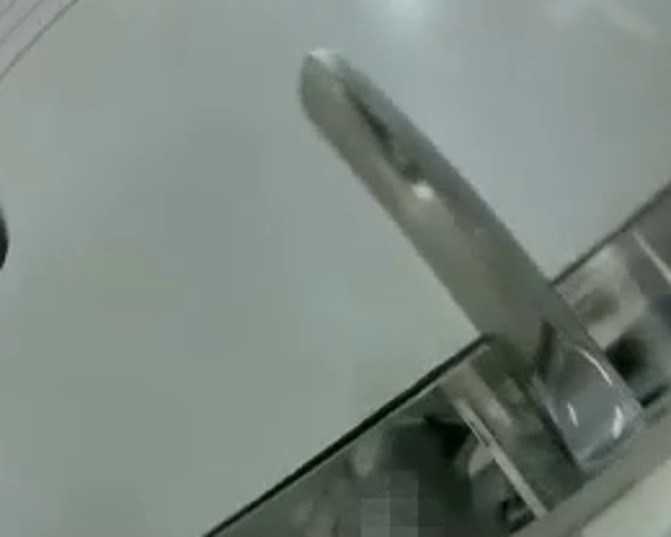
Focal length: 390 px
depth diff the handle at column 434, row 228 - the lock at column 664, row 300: -2.8 cm
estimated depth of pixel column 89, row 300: 19.9 cm
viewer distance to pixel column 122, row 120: 22.9 cm
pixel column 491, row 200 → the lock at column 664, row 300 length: 8.2 cm
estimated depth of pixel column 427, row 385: 14.1 cm
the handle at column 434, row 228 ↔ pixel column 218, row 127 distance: 15.6 cm
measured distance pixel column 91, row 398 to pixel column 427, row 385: 16.9 cm
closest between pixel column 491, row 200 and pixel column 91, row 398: Pixel column 491, row 200
